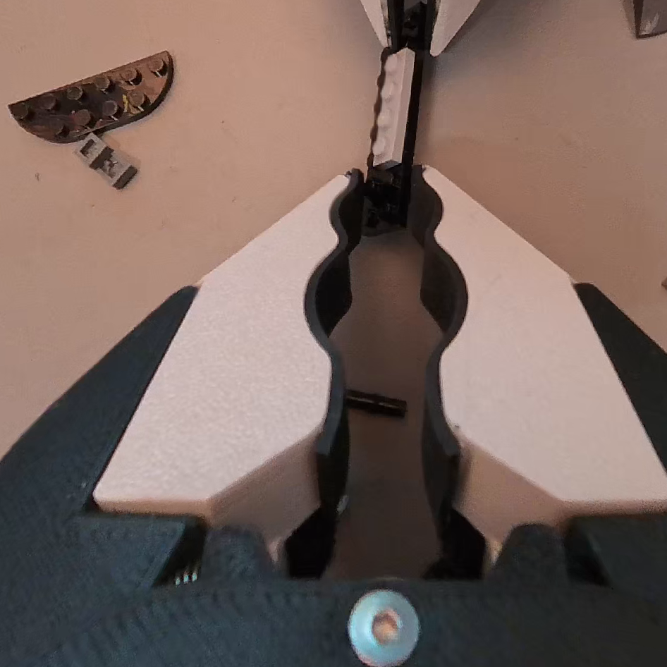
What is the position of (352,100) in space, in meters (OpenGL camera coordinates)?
(0.007, 0.069, -0.157)

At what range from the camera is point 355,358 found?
16.0cm

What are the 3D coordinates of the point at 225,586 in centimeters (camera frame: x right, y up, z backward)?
(-0.9, -2.2, -5.8)

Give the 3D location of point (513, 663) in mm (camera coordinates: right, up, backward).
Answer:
(16, -26, -51)

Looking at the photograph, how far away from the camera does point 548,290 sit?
90 millimetres

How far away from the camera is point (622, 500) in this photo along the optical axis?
6.4 cm

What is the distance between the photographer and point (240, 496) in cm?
7.0

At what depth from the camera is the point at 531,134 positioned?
0.151 meters

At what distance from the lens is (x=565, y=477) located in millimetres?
67

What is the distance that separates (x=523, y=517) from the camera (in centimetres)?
6.8

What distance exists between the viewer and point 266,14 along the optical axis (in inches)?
6.25

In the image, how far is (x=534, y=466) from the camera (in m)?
0.068
